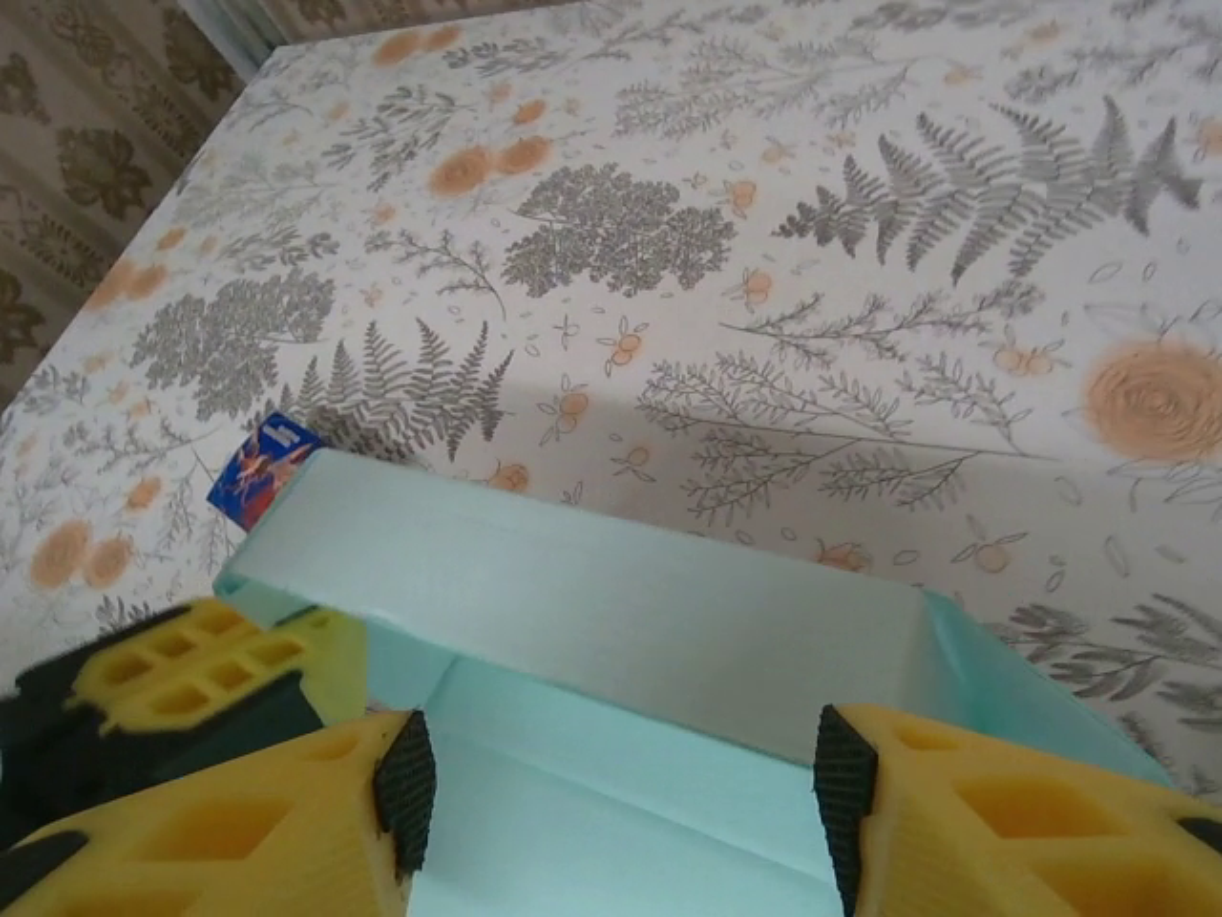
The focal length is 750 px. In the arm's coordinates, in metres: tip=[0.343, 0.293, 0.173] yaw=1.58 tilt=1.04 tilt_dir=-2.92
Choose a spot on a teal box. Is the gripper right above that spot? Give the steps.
Teal box: pixel (621, 679)
Spot straight below the gripper: (803, 846)
Gap right in the image ≈ -0.013 m
Gap up in the image ≈ 0.018 m
Image right, in the arm's axes = (cos(yaw), sin(yaw)) = (cos(1.58), sin(1.58)) = (-0.009, 1.000)
Image up, in the arm's axes = (-sin(yaw), cos(yaw)) = (-1.000, -0.009)
Move = gap right * image right + gap up * image up = -0.013 * (-0.009, 1.000) + 0.018 * (-1.000, -0.009) = (-0.018, -0.013) m
Goal = tip + move = (0.343, 0.293) + (-0.018, -0.013) = (0.325, 0.280) m
Length of the move = sqrt((-0.018)^2 + (-0.013)^2) = 0.022 m
Lined up (within 0.02 m)? 0.022 >= 0.02, so no
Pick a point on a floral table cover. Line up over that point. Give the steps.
Floral table cover: pixel (842, 285)
Spot straight below the gripper: (803, 846)
Gap right in the image ≈ 0.046 m
Gap up in the image ≈ 0.205 m
Image right, in the arm's axes = (cos(yaw), sin(yaw)) = (cos(1.58), sin(1.58)) = (-0.009, 1.000)
Image up, in the arm's axes = (-sin(yaw), cos(yaw)) = (-1.000, -0.009)
Move = gap right * image right + gap up * image up = 0.046 * (-0.009, 1.000) + 0.205 * (-1.000, -0.009) = (-0.205, 0.044) m
Goal = tip + move = (0.343, 0.293) + (-0.205, 0.044) = (0.138, 0.337) m
Length of the move = sqrt((-0.205)^2 + 0.044^2) = 0.210 m
Lined up before the move (within 0.02 m)? 0.210 >= 0.02, so no
